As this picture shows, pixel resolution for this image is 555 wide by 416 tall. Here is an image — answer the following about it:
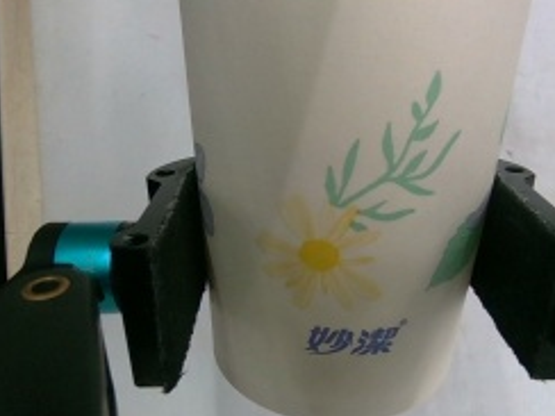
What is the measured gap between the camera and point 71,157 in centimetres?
18.1

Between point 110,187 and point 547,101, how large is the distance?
184 millimetres

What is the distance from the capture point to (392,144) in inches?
2.89

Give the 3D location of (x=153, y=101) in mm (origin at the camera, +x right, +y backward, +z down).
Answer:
(-47, -190, -41)

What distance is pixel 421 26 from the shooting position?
0.067m

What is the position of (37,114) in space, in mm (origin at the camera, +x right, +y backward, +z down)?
(-87, -184, -34)

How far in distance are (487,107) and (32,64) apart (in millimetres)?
171

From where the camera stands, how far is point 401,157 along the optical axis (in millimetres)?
75

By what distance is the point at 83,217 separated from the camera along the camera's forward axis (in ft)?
0.575

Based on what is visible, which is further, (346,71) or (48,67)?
(48,67)

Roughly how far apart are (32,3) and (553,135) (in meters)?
0.219

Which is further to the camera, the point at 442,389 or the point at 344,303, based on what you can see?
the point at 442,389

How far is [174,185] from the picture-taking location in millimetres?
93

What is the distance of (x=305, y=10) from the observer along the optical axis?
6.6 cm

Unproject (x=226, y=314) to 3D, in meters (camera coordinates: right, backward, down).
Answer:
(-0.010, -0.098, 0.021)

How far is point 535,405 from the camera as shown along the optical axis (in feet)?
0.572

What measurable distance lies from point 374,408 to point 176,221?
0.053 metres

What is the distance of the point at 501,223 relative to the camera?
3.47 inches

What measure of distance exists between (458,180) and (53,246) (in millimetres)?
66

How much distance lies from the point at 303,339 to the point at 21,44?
0.167m
